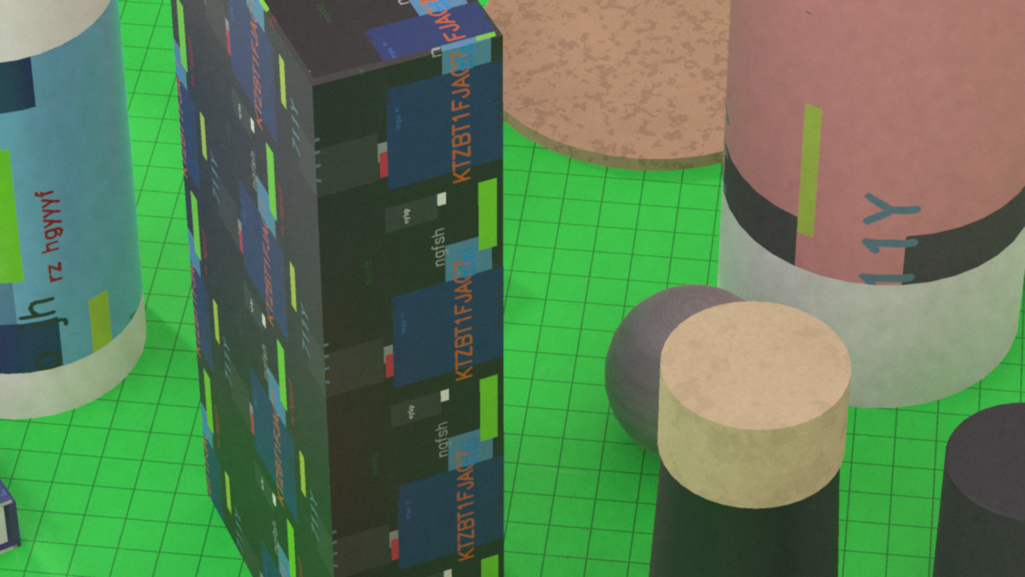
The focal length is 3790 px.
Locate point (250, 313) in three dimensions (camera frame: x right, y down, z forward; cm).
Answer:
(-5.6, 0.5, 81.5)

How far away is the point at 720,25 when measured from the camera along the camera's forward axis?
1.035m

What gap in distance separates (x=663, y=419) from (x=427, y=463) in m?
0.205

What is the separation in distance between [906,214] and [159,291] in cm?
19.7

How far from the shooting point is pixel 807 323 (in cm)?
60.3

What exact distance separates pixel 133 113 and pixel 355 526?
0.242 meters

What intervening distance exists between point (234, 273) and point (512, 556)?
0.113 metres

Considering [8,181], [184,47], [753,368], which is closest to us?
[753,368]

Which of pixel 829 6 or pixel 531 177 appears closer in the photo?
pixel 829 6

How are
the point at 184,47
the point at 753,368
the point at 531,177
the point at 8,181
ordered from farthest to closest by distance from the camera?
the point at 531,177 → the point at 8,181 → the point at 184,47 → the point at 753,368

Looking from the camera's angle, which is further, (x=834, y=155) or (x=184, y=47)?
(x=834, y=155)

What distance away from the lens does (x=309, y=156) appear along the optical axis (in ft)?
2.415

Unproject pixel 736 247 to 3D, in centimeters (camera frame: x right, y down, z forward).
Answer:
(5.5, -1.0, 92.2)

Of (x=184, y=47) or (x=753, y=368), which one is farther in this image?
(x=184, y=47)

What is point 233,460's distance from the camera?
868 mm

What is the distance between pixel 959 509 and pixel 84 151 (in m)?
0.218

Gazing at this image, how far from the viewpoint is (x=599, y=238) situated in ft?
3.196

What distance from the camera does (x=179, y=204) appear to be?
984mm

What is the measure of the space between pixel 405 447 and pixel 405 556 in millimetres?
32

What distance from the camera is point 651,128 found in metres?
1.001

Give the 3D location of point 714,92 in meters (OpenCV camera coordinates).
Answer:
(0.054, -0.052, 1.013)

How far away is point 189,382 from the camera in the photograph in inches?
36.74

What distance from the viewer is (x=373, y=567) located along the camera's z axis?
812 mm
